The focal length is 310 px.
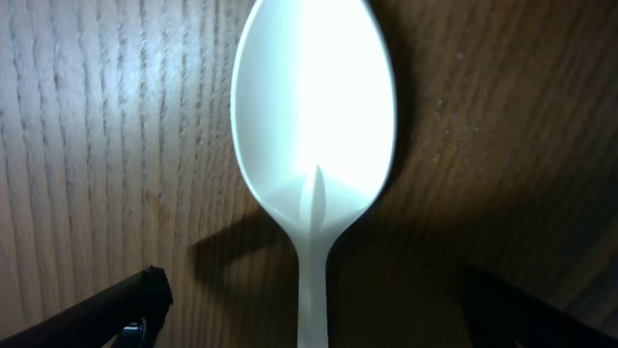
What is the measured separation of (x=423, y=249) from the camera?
94mm

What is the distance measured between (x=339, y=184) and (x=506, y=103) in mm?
45

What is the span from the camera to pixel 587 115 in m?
0.075

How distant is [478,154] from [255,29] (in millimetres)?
64

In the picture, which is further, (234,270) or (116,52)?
(234,270)

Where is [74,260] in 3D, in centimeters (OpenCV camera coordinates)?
(-8.6, 3.1, 11.3)

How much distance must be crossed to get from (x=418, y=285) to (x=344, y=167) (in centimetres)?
4.9

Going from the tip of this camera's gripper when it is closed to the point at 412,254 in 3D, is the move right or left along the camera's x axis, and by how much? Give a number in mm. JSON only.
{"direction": "right", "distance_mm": 32}

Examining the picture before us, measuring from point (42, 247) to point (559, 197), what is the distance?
0.550 ft

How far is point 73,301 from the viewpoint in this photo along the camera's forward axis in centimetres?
12.1

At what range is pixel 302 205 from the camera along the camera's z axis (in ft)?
0.283

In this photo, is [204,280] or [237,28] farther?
[204,280]

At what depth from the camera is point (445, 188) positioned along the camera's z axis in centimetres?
8.6

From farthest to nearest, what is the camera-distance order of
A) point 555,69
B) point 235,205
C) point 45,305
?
point 45,305
point 235,205
point 555,69

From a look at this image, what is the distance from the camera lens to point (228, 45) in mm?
78

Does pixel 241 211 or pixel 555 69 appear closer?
pixel 555 69

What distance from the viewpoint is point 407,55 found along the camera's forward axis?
74 mm

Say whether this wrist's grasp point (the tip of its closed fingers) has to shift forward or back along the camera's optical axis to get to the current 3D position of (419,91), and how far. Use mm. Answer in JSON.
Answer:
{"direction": "back", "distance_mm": 18}

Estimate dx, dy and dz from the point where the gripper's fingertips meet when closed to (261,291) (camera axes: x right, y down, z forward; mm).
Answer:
(-17, 7, 13)

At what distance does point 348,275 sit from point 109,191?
3.19 inches

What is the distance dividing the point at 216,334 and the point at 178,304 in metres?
0.019

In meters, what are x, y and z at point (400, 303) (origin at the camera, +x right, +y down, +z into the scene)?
(0.029, 0.042, 0.103)

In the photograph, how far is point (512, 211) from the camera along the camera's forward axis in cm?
8.6

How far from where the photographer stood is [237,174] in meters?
0.092

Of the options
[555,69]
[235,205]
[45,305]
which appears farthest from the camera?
[45,305]

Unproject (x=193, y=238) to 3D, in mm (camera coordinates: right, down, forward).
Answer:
(-39, 21, 103)

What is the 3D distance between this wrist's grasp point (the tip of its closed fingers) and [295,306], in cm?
1.9
